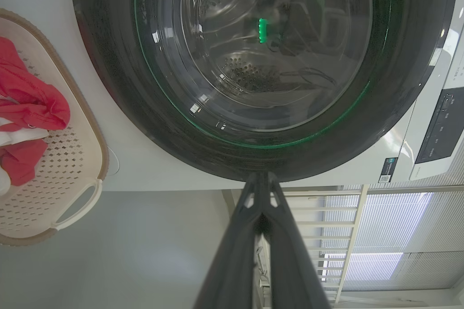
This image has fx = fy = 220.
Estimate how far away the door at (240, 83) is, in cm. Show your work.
True span ≈ 47.7 cm
Opposite edges: (103, 83), (425, 83)
Span in the image = 425 − 103 = 322 px
Depth = focal length × true span ÷ span in the image = 220 × 47.7 ÷ 322 = 32.6 cm
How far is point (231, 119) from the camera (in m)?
0.411
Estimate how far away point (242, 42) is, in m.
0.355
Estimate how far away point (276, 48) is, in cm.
34.7
